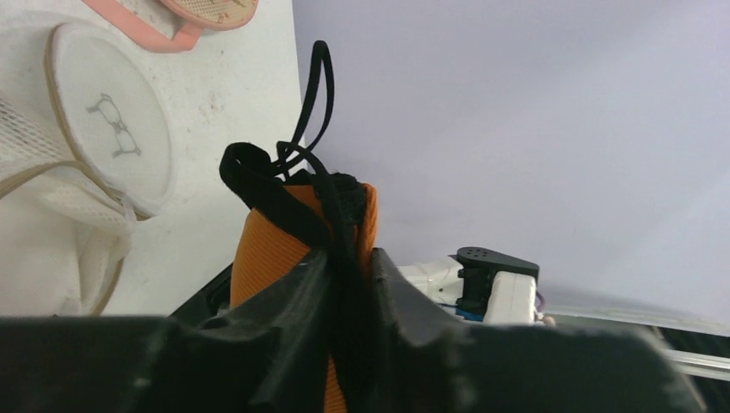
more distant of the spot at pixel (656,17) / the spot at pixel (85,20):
spot at pixel (656,17)
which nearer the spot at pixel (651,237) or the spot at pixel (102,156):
spot at pixel (102,156)
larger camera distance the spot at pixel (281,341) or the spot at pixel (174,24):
spot at pixel (174,24)
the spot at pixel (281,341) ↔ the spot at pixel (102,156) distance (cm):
29.0
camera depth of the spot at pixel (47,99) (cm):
28.7
